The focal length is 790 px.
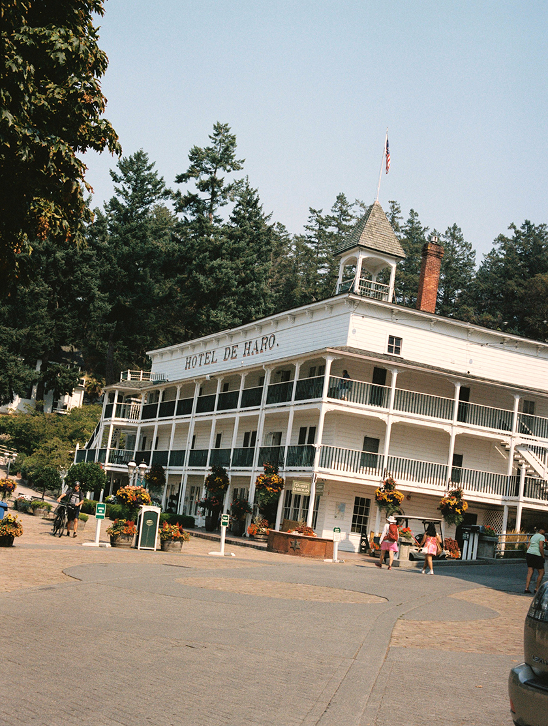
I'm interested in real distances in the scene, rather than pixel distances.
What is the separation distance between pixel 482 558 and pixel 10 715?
1039 inches

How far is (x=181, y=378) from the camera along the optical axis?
50.2 metres

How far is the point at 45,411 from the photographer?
6931cm

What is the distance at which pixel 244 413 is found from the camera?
132 ft

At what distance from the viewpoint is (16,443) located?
59438mm

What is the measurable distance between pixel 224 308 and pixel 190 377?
19490mm

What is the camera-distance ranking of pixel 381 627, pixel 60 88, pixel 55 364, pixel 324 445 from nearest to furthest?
pixel 381 627 < pixel 60 88 < pixel 324 445 < pixel 55 364

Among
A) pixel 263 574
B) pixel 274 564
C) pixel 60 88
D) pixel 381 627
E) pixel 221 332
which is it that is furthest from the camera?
pixel 221 332

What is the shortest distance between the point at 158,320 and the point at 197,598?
61.9m

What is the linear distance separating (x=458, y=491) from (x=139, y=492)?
1499cm

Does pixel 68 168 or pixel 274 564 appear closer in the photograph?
pixel 68 168

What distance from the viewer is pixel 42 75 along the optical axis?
47.3 feet

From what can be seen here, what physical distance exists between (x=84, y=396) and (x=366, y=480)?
49.6 metres

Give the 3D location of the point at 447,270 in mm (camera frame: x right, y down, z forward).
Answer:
(17279, -9242, 78812)

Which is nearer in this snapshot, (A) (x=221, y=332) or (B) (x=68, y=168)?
(B) (x=68, y=168)

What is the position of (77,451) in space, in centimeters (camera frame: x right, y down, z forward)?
(-1330, 595, 5341)

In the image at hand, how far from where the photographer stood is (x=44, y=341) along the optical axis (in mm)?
67500

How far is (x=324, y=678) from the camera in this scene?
770 cm

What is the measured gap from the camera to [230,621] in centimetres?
1107

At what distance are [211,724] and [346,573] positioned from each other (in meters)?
15.9

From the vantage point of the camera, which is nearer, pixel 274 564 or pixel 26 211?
pixel 26 211

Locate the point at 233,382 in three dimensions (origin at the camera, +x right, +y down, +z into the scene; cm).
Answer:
(-237, 114, 4588)

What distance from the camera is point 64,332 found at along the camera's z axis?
2721 inches
